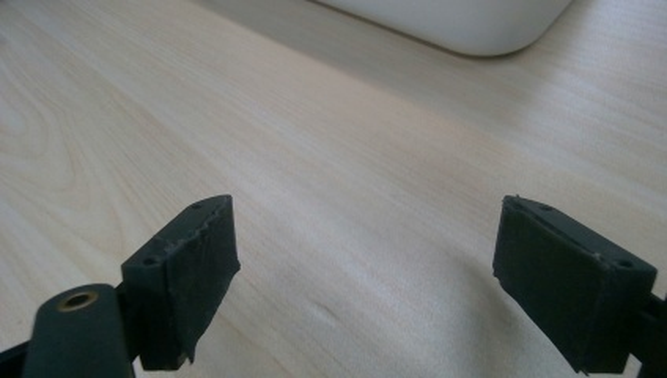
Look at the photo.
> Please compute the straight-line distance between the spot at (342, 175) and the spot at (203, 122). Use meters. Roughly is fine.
0.07
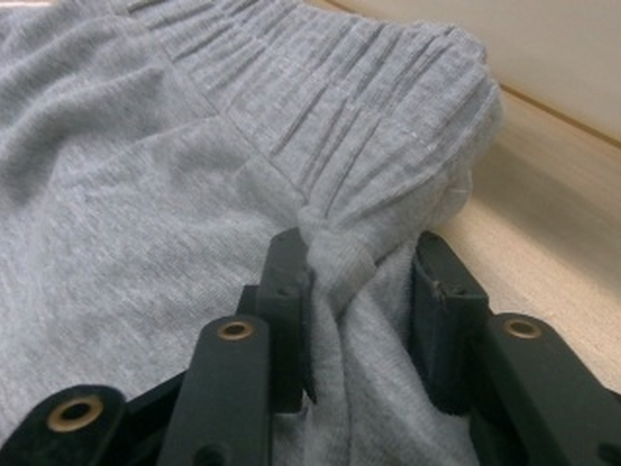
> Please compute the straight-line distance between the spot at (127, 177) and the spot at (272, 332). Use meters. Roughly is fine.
0.10
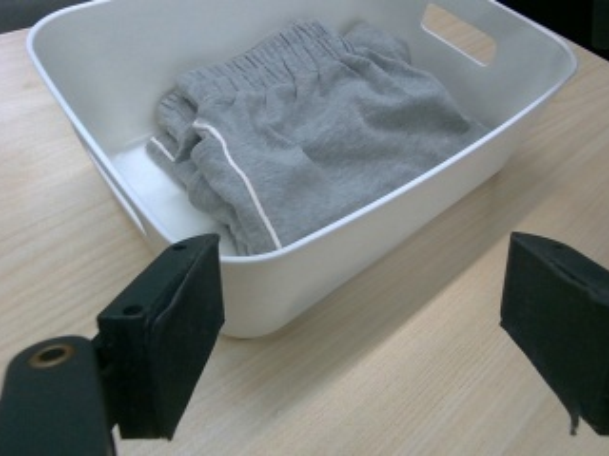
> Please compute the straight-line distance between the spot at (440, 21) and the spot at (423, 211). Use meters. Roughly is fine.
0.33
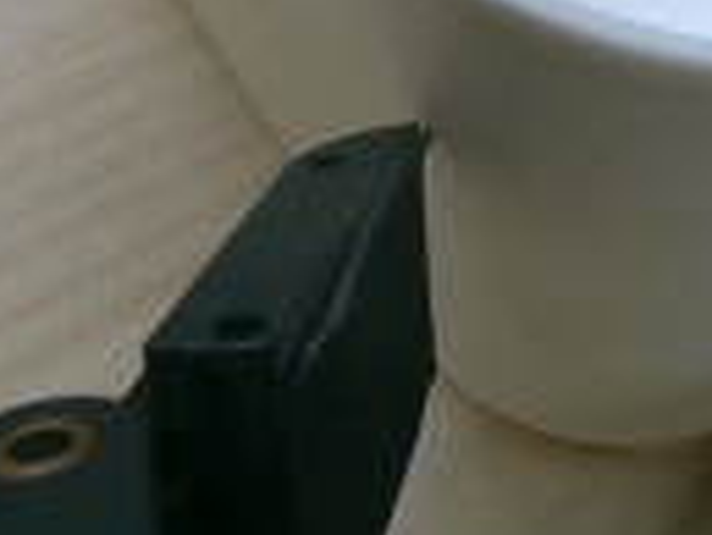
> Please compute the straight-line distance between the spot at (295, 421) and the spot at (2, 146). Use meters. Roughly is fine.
0.13
